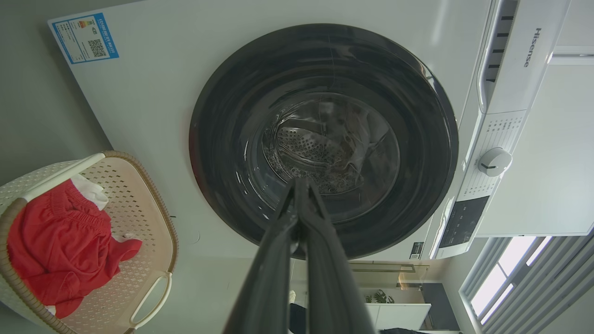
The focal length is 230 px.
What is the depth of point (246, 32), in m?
0.334
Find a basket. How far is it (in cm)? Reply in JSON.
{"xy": [134, 194], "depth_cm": 43.9}
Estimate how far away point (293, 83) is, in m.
0.368
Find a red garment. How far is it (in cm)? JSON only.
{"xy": [60, 246], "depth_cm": 34.2}
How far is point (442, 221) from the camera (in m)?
0.530
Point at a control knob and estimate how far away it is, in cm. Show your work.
Pixel: (494, 161)
Endpoints: (486, 174), (503, 149)
Size in pixels = √((503 - 486)² + (174 - 149)²) = 30 px
Physical size ≈ 5.5 cm
Distance from the camera = focal length · physical size / size in pixels = 230 · 5.5 / 30 = 42.2 cm
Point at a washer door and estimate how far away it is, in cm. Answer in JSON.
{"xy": [325, 139], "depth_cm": 46.6}
